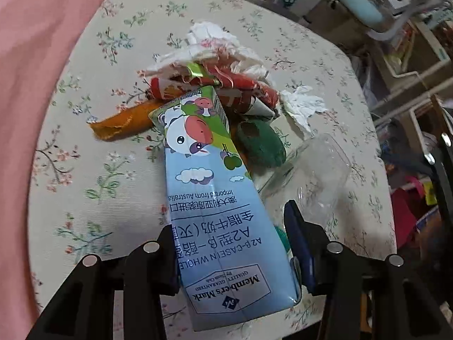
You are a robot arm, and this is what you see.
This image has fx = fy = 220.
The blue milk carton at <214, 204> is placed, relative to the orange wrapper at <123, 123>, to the right in this shot.
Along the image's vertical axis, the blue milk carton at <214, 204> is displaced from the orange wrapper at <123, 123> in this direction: down.
